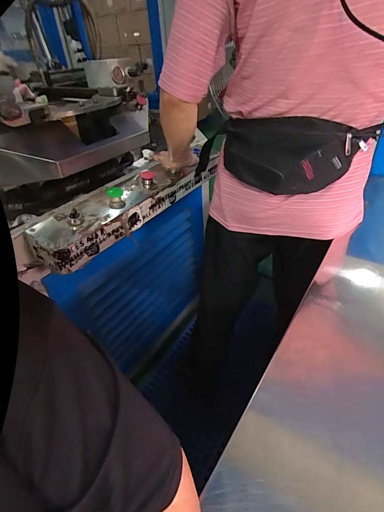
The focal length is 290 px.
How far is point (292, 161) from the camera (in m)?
0.53
